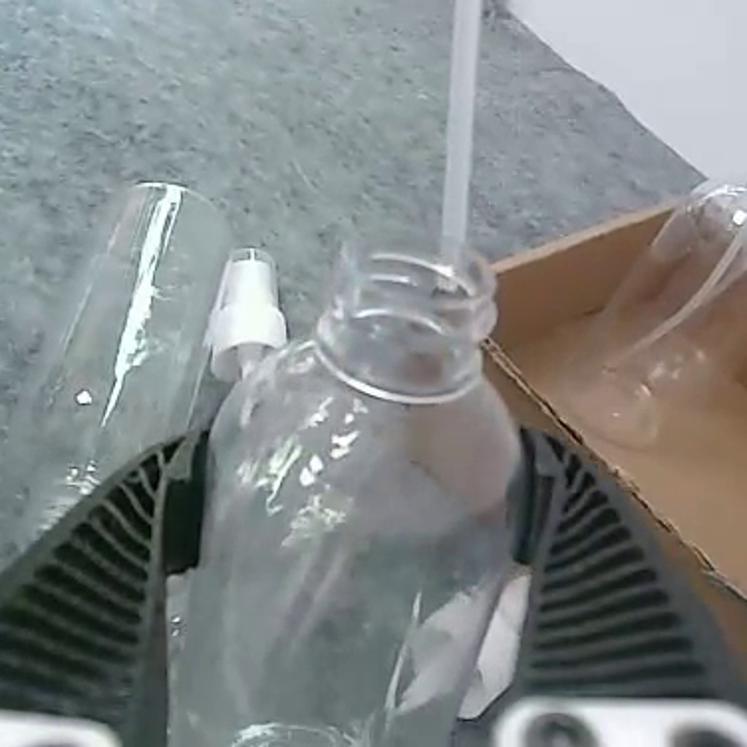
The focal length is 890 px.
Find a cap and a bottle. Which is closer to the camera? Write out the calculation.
Cap: at (247, 328), depth ≈ 27.2 cm
Bottle: at (366, 453), depth ≈ 11.6 cm
Compare the depths: 11.6 < 27.2
Closer to the camera: bottle
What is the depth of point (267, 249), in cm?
31.2
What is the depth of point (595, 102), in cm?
51.0
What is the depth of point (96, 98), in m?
0.337
